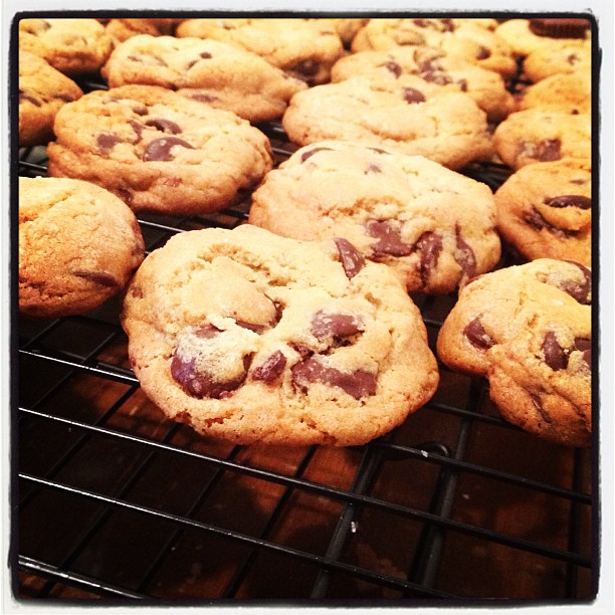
Operator: Depth reading at the chocolate chip at (334, 378) (centimeters)?
Robot: 23.1 centimetres
Operator: Which would measure longer end to end, the cookie at (276, 339) or the chocolate chip at (334, 378)?
Robot: The cookie
Operator: Guess how far the cookie at (276, 339) is from the lens. Answer in centimeters.
Robot: 23.3 centimetres
